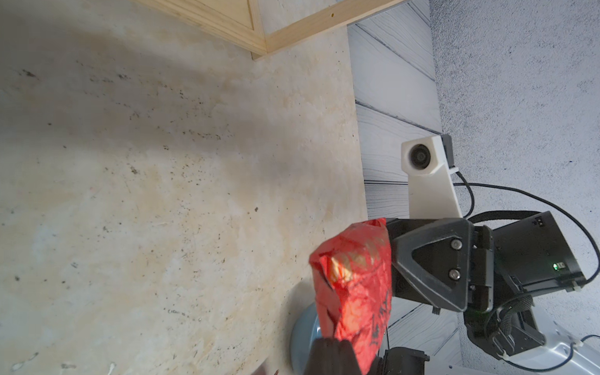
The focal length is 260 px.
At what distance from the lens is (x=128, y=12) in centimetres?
22.0

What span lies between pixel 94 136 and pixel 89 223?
0.055 meters

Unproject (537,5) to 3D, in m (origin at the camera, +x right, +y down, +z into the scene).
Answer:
(0.520, -0.373, 0.538)

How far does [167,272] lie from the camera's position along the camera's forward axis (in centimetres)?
22.4

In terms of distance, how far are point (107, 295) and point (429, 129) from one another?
0.692 metres

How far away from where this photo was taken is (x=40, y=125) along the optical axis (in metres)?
0.170

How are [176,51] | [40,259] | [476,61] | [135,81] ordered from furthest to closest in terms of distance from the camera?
1. [476,61]
2. [176,51]
3. [135,81]
4. [40,259]

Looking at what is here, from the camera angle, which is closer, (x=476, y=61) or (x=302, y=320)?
(x=302, y=320)

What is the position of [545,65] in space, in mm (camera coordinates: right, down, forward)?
(544, -253, 537)

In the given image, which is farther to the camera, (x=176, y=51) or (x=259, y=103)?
(x=259, y=103)

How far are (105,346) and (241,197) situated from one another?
6.45 inches

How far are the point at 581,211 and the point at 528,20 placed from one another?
415 mm

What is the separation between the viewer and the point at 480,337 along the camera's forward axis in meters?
0.259

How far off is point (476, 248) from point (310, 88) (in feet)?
1.234

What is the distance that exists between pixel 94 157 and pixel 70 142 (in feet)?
0.046

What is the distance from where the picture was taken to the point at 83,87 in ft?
0.622

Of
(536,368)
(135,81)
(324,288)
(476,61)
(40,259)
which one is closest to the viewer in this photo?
(324,288)

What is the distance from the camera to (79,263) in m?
0.177

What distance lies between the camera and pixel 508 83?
1.890ft

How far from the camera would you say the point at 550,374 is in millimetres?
281

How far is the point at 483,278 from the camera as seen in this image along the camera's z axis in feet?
0.594

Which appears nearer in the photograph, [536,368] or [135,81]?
[135,81]

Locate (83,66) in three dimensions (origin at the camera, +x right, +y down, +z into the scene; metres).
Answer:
(-0.143, -0.075, 0.191)
